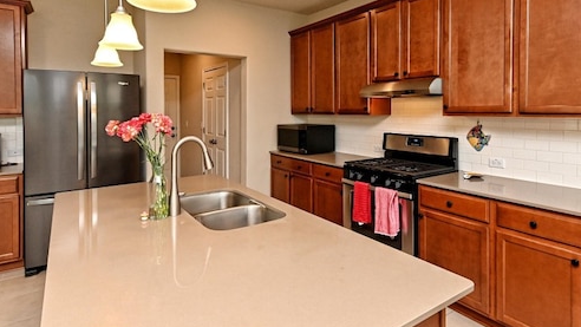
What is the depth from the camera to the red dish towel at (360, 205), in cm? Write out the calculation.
Edge pixels: (361, 181), (362, 224)
True span across the view ~ 36.5 cm
Span in the image = sqrt((362 - 361)**2 + (224 - 181)**2) = 43 px
Focal length ~ 360 px
Distance = focal length * true span / span in the image = 360 * 36.5 / 43 = 305.6 cm
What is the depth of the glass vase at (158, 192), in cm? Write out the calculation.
Edge pixels: (162, 166), (162, 218)
True span across the view ~ 26.8 cm
Span in the image = 218 - 166 = 52 px
Distance = focal length * true span / span in the image = 360 * 26.8 / 52 = 185.5 cm
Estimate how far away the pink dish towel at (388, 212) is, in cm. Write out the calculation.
Edge pixels: (386, 188), (387, 236)
True span across the view ~ 38.1 cm
Span in the image = sqrt((387 - 386)**2 + (236 - 188)**2) = 48 px
Distance = focal length * true span / span in the image = 360 * 38.1 / 48 = 285.8 cm
